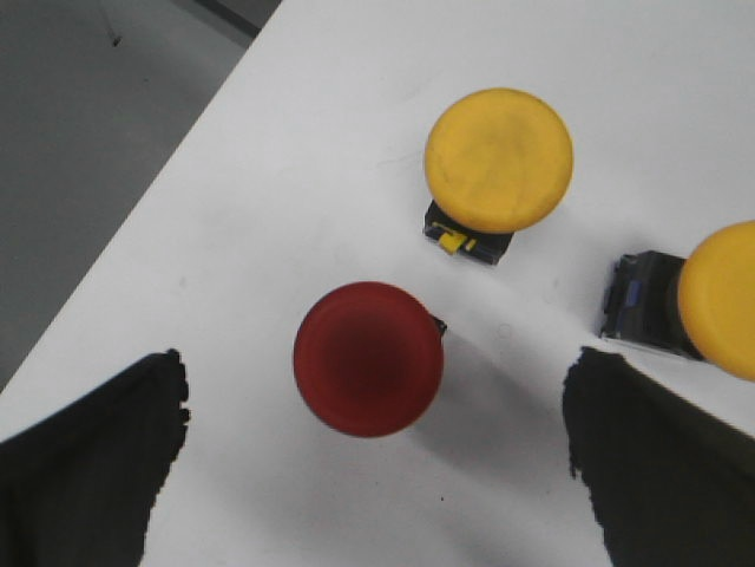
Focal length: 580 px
Sliding the red button at (368, 349) over to the yellow button at (499, 158) would move it in the image in this vertical direction: up.
Which way the yellow button at (499, 158) moves to reach the red button at (368, 349), left or right in the image: left.
